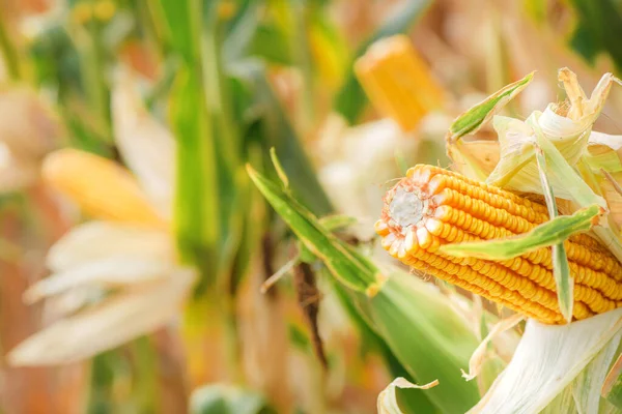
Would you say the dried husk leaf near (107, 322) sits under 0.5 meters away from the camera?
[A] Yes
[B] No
B
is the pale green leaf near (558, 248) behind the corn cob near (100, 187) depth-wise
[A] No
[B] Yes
A
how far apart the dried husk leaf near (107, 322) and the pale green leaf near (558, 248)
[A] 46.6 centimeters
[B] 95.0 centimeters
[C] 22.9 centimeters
A
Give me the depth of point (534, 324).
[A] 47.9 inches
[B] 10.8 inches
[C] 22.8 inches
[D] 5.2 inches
C
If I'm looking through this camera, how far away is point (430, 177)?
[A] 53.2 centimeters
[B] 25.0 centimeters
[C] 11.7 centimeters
A
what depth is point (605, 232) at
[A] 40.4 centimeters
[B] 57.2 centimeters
B
